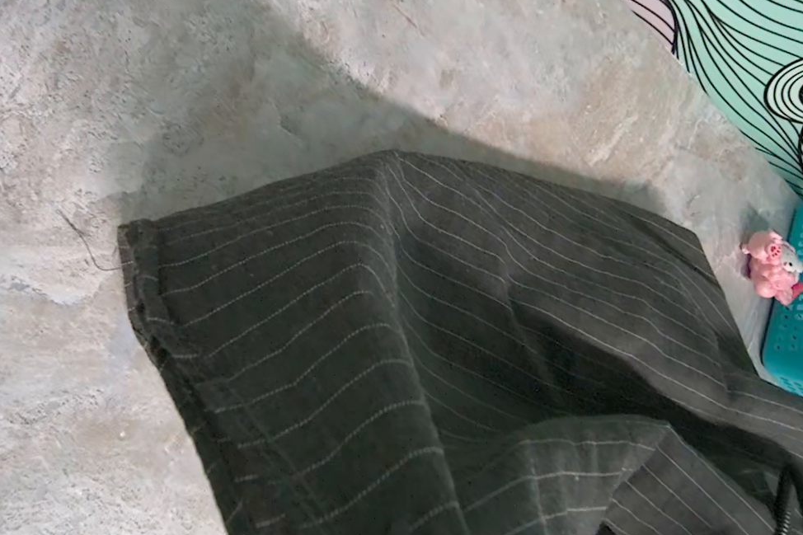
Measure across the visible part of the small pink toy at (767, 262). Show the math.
True size ≈ 7.2 cm
Endpoints: (747, 239), (796, 296)
Size in pixels = sqrt((796 - 747)^2 + (296 - 239)^2) = 75 px
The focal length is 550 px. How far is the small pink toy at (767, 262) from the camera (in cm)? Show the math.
Depth = focal length * true size / size in pixels = 550 * 7.2 / 75 = 52.8 cm
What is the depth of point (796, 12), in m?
0.46
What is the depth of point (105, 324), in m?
0.24
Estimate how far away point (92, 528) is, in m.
0.24
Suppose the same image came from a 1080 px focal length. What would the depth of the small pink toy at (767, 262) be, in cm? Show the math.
Depth = focal length * true size / size in pixels = 1080 * 7.2 / 75 = 103.7 cm
